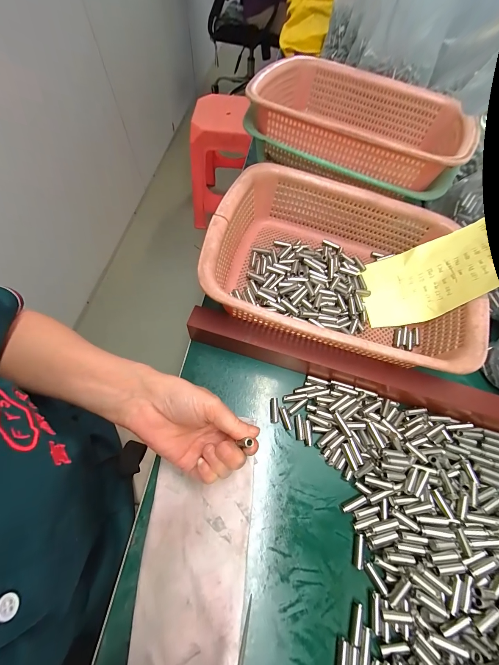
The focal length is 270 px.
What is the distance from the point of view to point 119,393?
0.717 ft

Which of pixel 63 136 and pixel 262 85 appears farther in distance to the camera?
pixel 63 136

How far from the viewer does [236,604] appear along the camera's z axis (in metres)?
0.210

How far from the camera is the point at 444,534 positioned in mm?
227

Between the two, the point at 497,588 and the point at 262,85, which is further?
the point at 262,85

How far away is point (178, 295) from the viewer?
166.7 centimetres

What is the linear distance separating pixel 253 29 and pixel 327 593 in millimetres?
2306

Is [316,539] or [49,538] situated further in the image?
[316,539]

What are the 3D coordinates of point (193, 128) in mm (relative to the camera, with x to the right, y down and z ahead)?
(-226, -818, 1067)

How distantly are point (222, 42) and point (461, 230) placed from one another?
2145 millimetres

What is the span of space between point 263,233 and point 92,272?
1.483 m

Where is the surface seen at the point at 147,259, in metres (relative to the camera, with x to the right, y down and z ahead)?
(-0.600, -0.431, 1.556)

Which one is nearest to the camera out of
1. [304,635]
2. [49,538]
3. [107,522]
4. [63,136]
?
[49,538]

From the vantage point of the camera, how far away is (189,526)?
22.8 centimetres

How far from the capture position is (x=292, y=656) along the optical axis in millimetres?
202

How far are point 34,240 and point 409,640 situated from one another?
2.005ft

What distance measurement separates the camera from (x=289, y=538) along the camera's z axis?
0.769 feet

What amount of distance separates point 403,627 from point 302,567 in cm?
8.6

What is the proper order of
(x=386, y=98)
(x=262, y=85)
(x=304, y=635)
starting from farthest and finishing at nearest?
1. (x=386, y=98)
2. (x=262, y=85)
3. (x=304, y=635)

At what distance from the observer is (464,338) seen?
0.268 meters

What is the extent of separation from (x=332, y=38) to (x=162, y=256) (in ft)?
3.947

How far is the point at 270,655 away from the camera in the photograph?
201 mm

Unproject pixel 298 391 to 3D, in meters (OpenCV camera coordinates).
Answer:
(0.053, 0.064, 0.289)
